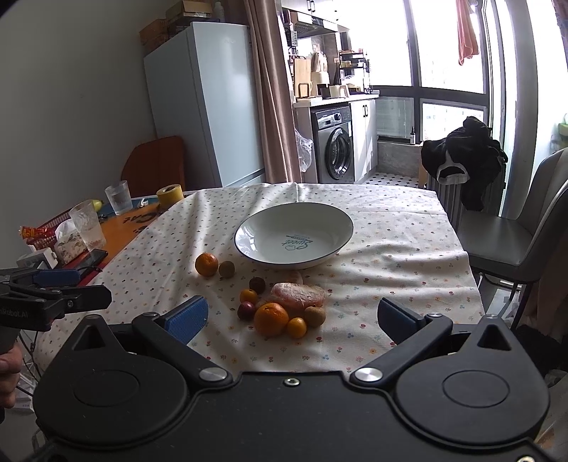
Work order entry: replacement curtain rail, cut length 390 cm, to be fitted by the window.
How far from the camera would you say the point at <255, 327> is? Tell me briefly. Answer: The camera is separated from the point at <255, 327> by 12.1 in.
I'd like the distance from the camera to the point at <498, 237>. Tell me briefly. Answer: Measured from the camera, the point at <498, 237> is 34.7 in away.
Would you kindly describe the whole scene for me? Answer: A table with a light, patterned covering holds a large pale dish and a group of round, fruit-like items in orange, brown and dark red. Dark gripper pads fill the foreground, and a chair with a dark garment over it stands to the right. In the background there are a tall pale cabinet or fridge, a curtain, a front-loading washing machine and bright windows.
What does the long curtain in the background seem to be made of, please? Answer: Fabric
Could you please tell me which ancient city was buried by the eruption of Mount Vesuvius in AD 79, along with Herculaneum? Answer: Pompeii
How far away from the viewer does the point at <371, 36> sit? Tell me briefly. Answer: The point at <371, 36> sits 87.9 in from the camera.
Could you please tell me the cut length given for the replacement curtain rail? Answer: The cut length given is 390 cm.
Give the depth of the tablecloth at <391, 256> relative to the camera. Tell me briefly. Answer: Measured from the camera, the tablecloth at <391, 256> is 16.2 in away.
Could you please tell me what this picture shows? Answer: A robot gripper with dark pads is positioned over a table set with a large pale dish and several round, fruit-like items, in a home with a kitchen area behind.
